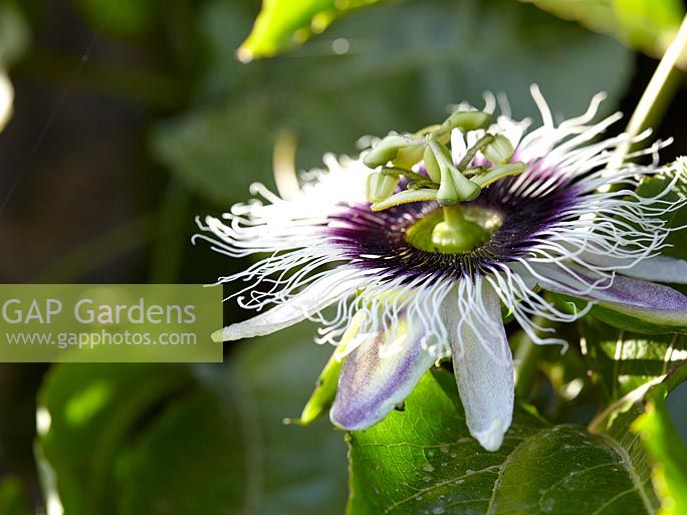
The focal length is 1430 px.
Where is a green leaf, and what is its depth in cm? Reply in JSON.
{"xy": [490, 483], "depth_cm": 19.3}
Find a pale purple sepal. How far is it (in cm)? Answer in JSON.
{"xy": [625, 296], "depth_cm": 19.2}
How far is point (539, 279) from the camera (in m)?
0.20
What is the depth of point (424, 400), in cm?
20.0
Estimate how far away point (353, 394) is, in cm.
18.6
